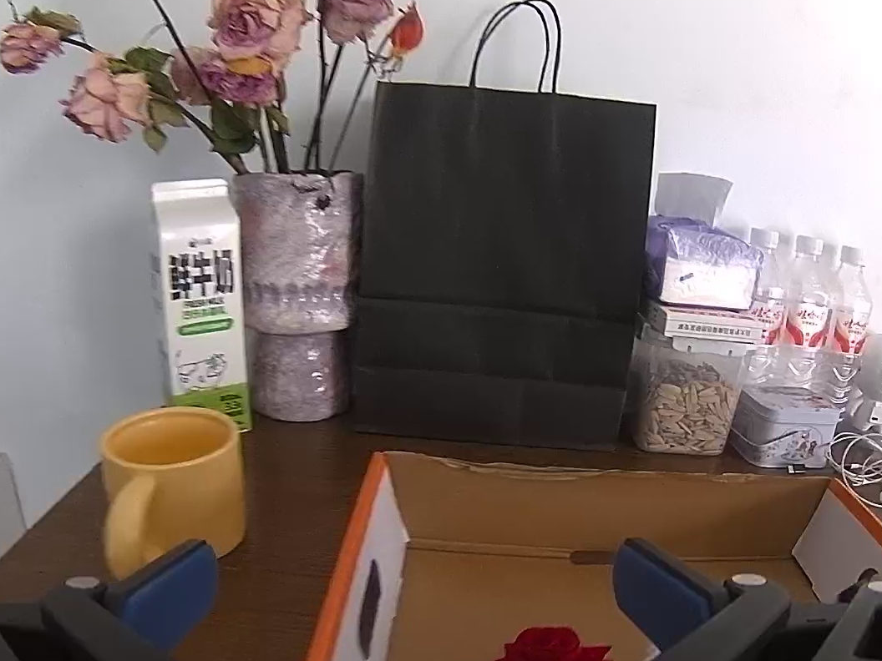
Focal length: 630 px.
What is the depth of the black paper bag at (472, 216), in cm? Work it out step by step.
Physical size ≈ 25.1 cm
Endpoints: (364, 208), (645, 231)
Apparent size = √((645 - 364)² + (231 - 208)²) = 282 px
Depth = focal length · physical size / apparent size = 630 · 25.1 / 282 = 56.1 cm
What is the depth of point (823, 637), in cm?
7.6
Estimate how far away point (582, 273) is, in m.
0.536
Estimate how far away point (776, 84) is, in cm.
55.1
